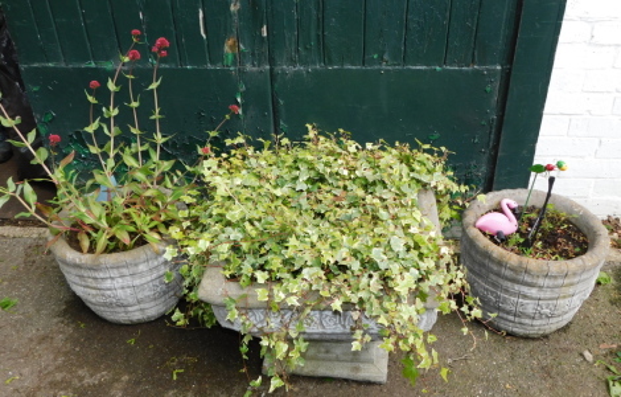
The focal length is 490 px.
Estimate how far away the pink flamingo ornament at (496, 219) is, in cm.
249.0
